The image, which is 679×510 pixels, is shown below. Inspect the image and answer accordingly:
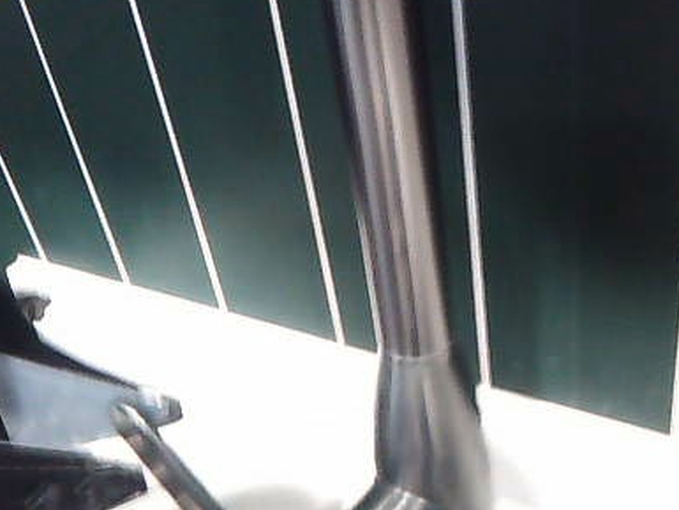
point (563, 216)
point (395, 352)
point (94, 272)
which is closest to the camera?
point (395, 352)

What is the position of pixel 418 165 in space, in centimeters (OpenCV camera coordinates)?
(2.0, -2.3, 20.8)

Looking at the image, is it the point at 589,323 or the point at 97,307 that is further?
the point at 97,307

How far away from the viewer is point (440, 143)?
29.9 centimetres

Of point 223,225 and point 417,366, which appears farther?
point 223,225

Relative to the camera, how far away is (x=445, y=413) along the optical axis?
9.75 inches

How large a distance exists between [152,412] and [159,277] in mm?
217

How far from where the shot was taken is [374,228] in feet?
0.72

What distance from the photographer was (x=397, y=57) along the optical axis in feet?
0.63

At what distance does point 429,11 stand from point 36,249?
33.9 centimetres

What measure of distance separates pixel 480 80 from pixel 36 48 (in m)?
0.24

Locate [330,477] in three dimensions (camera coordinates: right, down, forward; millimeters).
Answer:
(-4, 111, 392)

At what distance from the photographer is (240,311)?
1.399 ft

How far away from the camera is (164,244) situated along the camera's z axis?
17.07 inches

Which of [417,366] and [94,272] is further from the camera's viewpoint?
[94,272]

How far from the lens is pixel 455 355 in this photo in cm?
24.5

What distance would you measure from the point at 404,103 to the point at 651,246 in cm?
12.2

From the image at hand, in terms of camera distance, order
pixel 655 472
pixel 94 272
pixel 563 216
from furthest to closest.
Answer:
pixel 94 272, pixel 655 472, pixel 563 216

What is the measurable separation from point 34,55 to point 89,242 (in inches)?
4.49

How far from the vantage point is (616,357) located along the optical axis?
0.30 meters

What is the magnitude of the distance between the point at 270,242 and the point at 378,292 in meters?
0.16

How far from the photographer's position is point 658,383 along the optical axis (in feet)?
0.99

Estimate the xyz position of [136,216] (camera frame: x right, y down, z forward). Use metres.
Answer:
(-0.110, -0.021, 0.434)
